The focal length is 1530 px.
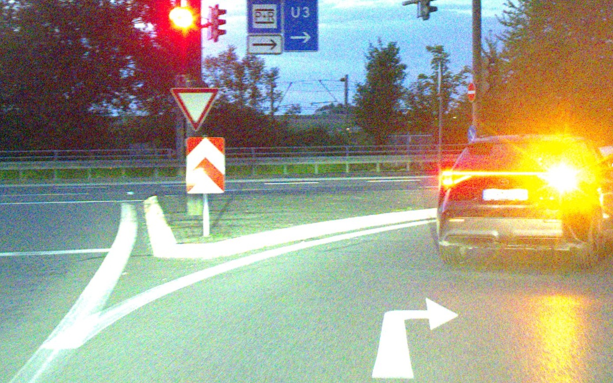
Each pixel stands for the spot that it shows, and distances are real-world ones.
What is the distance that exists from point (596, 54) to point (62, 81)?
2358 centimetres

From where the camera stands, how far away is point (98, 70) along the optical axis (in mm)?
63450

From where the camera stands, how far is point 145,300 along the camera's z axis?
14546 millimetres

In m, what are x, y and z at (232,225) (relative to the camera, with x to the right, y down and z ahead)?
(-1.11, 0.51, 22.88)

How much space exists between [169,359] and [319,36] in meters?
15.6

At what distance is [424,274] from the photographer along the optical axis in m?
17.5

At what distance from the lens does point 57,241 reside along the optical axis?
74.3 ft

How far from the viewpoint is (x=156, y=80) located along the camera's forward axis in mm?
63276

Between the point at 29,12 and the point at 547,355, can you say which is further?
the point at 29,12

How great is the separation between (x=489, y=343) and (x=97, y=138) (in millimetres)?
52787

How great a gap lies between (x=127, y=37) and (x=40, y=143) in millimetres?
6143

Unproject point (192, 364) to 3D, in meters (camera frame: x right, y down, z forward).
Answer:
(-0.78, 1.19, 10.50)

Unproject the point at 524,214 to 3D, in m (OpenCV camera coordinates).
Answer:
(2.45, 0.26, 17.24)

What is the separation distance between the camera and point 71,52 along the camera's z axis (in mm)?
63938

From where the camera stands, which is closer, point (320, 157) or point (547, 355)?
point (547, 355)

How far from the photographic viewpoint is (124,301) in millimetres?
14552

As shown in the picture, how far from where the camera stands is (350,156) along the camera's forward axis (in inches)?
2458

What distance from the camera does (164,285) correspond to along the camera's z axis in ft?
52.3

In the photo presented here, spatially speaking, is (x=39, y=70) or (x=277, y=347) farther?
(x=39, y=70)

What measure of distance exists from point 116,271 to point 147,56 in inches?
1901

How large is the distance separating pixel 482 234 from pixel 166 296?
4175 mm

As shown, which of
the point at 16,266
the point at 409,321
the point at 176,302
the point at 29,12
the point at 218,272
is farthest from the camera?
the point at 29,12

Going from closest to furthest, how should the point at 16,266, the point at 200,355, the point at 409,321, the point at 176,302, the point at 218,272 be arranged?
the point at 200,355 < the point at 409,321 < the point at 176,302 < the point at 218,272 < the point at 16,266
